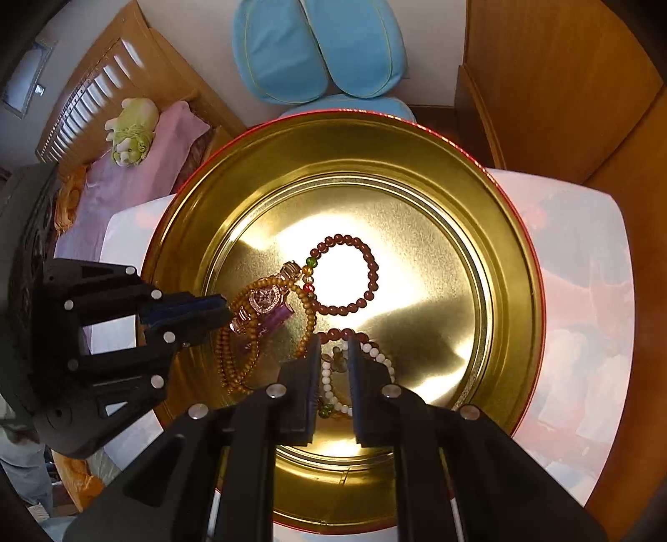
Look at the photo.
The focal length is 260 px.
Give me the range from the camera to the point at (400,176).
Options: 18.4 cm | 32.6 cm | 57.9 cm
18.4 cm
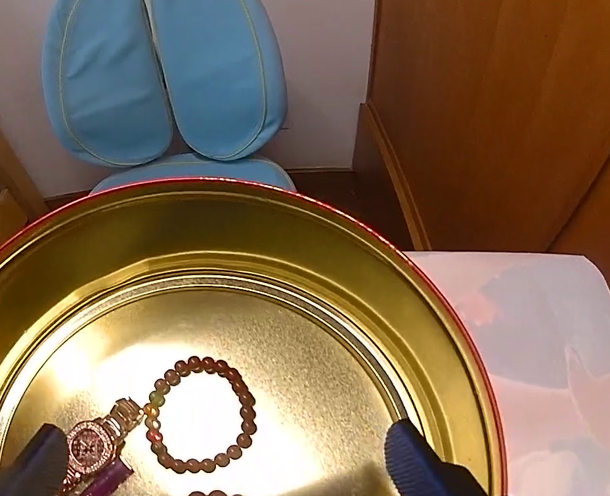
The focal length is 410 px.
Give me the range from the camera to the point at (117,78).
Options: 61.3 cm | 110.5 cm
61.3 cm
